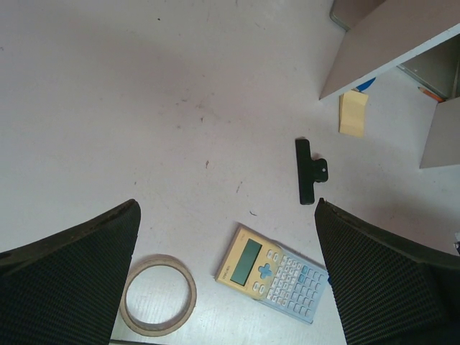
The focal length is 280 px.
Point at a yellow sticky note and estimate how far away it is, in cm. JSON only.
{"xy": [353, 100], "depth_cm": 47.8}
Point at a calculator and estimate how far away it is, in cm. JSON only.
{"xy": [280, 278], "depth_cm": 39.2}
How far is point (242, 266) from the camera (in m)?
0.378
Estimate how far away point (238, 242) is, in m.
0.380
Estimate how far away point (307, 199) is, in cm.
43.0
